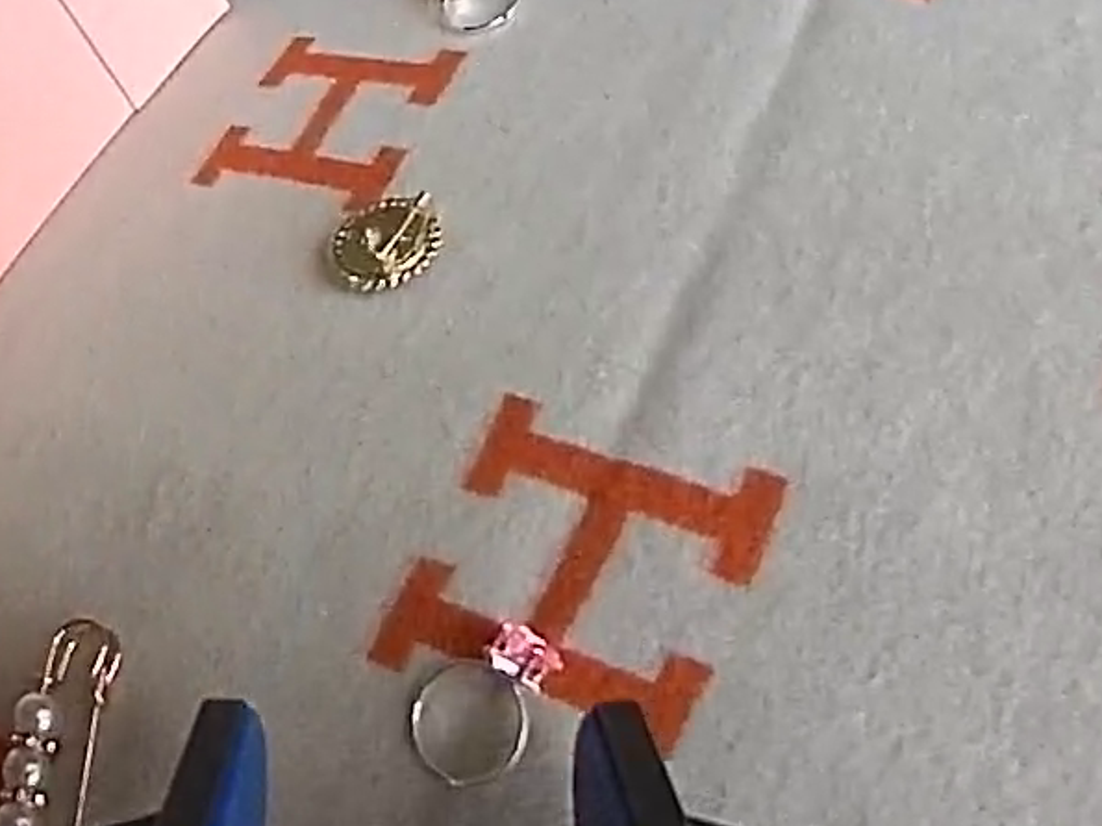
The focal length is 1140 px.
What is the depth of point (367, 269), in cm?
18.9
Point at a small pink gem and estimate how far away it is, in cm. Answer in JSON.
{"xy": [521, 652], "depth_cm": 14.6}
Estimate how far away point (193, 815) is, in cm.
9.6
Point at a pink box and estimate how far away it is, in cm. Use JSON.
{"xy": [99, 10], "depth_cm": 22.4}
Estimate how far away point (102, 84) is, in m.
0.233
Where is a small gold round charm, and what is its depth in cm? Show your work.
Position in the image: (388, 243)
Edges: (332, 271), (440, 217)
Apparent span = √((440 - 332)² + (271 - 217)²) = 121 px
Physical span ≈ 2.0 cm
Distance = focal length · physical span / apparent span = 1140 · 2.0 / 121 = 18.8 cm
